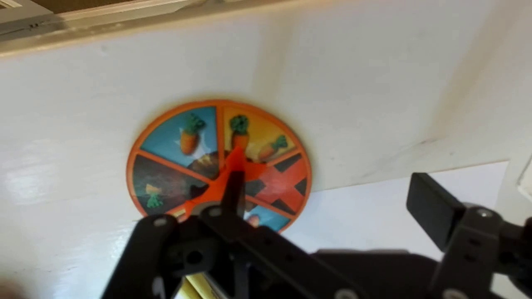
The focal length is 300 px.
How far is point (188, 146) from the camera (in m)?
0.152
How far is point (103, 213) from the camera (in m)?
0.172
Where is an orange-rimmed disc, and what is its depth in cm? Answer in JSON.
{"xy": [185, 144], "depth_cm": 15.1}
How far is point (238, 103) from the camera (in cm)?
14.3
